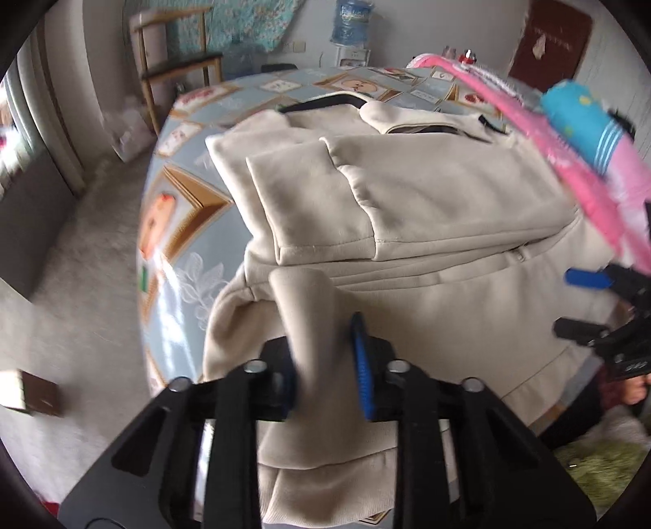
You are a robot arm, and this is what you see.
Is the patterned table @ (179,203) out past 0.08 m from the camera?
Yes
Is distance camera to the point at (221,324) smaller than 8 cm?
No
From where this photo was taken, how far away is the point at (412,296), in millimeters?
Somewhere near 142 mm.
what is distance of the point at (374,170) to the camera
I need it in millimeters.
It's 205 mm away.
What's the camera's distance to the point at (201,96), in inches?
Its depth is about 12.8 in.
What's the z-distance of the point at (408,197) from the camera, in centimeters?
It's roughly 18.8 cm from the lens.
